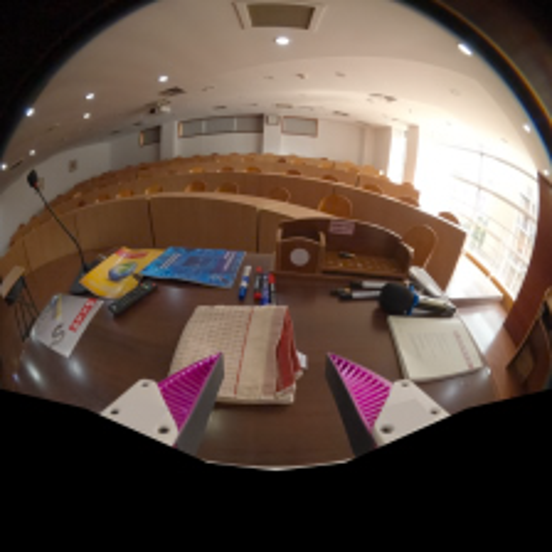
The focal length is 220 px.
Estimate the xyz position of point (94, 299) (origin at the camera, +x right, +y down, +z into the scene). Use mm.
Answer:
(-500, 67, 429)

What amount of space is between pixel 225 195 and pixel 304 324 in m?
2.18

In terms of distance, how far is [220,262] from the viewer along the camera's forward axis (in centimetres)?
62.5

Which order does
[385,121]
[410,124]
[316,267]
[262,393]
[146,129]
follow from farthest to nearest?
[146,129] > [385,121] > [410,124] > [316,267] > [262,393]

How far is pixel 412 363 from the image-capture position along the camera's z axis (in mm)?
324

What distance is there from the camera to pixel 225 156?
522.9 cm

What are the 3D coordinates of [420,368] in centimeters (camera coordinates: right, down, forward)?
(27.4, 17.8, 31.2)

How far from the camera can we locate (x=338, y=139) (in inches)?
232.95

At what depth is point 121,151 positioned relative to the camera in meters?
5.37

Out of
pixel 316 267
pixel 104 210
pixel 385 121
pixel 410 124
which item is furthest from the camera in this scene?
pixel 385 121

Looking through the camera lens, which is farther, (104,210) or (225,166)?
(225,166)

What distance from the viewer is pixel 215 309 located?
1.254 ft

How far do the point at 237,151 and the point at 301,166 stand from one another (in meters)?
3.67

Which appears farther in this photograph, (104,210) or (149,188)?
(149,188)

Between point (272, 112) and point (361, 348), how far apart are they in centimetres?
709.5

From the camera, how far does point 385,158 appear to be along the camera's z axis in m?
5.35

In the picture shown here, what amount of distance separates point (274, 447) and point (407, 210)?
2.62 meters

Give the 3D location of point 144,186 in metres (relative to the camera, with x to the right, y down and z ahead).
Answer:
(-2.562, -1.729, 3.335)

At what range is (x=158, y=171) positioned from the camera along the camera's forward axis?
4.18 meters

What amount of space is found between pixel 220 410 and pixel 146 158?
27.355 feet

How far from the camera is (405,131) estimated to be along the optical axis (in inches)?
170.80

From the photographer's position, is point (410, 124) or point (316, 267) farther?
point (410, 124)

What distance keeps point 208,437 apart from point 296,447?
4.82 inches
